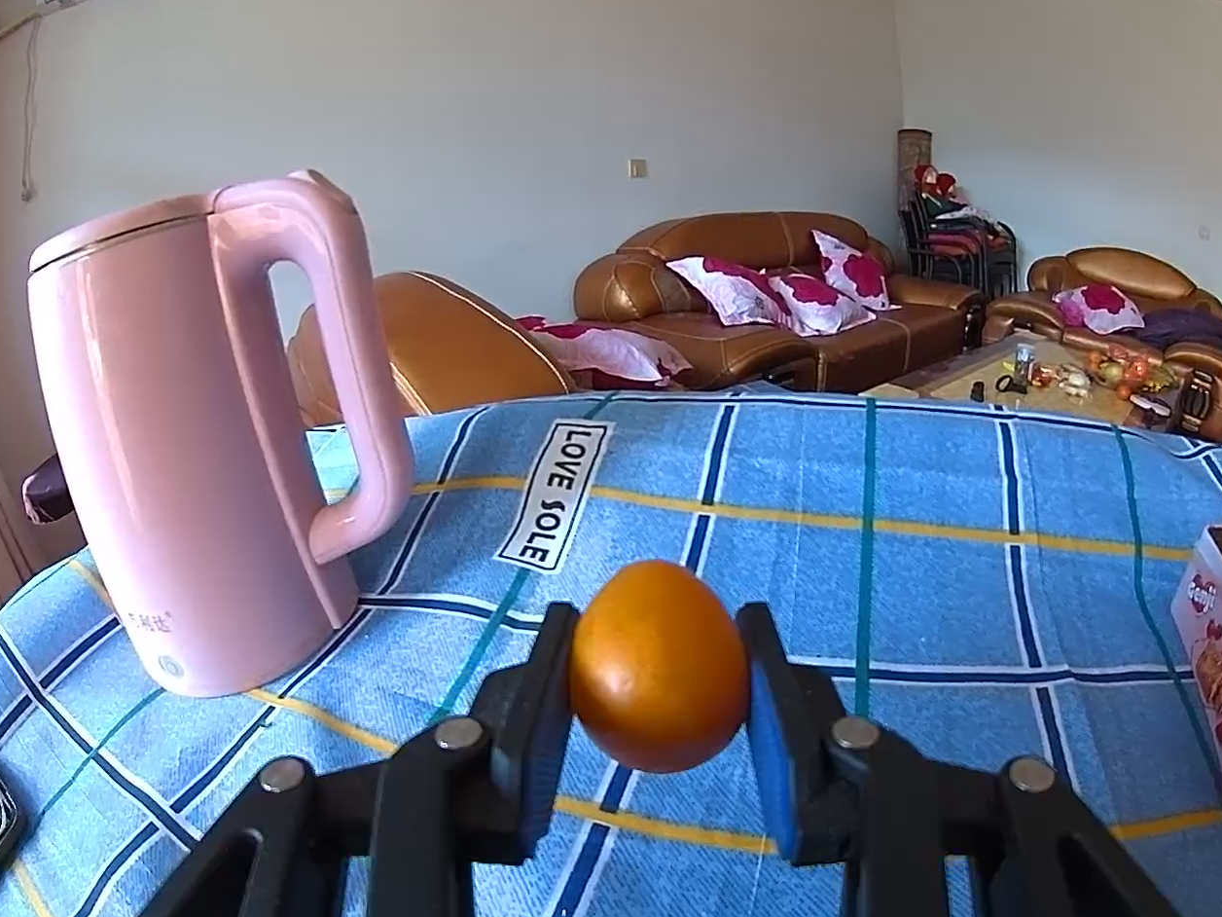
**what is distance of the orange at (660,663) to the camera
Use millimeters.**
95 mm

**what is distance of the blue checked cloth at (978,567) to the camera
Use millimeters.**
246 mm

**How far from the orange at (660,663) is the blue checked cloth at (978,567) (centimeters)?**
21.3 cm

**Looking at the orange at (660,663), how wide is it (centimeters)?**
3.1 cm

